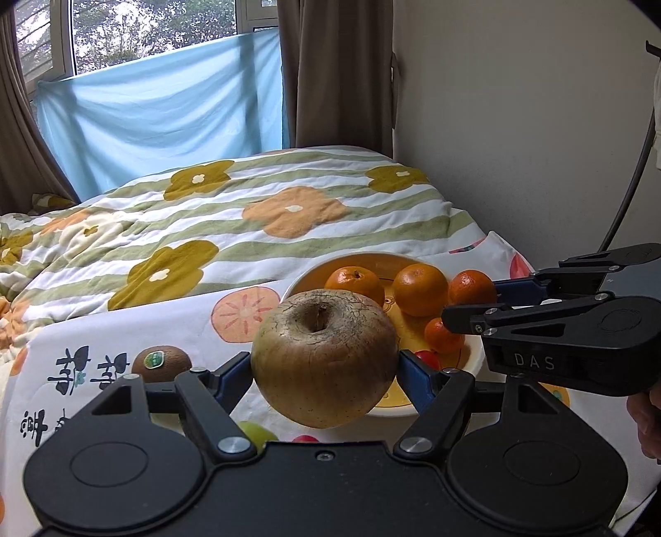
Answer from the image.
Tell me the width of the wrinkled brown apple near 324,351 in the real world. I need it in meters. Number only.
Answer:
0.063
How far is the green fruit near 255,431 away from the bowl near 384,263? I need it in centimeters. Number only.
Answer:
23.4
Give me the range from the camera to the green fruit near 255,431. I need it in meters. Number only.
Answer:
0.190
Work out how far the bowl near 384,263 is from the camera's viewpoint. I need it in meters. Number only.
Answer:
0.350
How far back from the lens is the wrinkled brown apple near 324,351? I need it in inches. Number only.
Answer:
4.6
